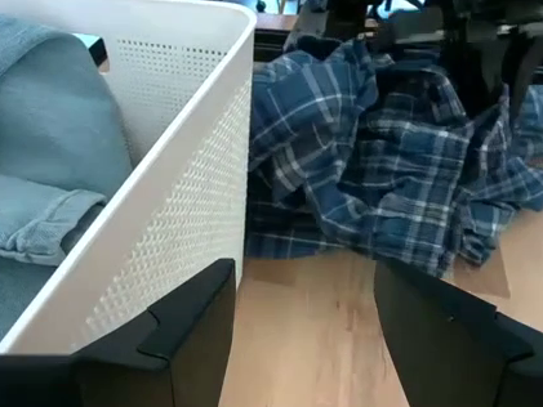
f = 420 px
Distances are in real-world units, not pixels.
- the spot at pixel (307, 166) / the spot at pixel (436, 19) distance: 5.8 inches
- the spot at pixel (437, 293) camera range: 3.2 inches
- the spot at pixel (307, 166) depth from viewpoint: 12.5 inches
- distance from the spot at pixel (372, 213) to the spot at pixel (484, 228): 4.7 inches
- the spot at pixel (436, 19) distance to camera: 12.5 inches
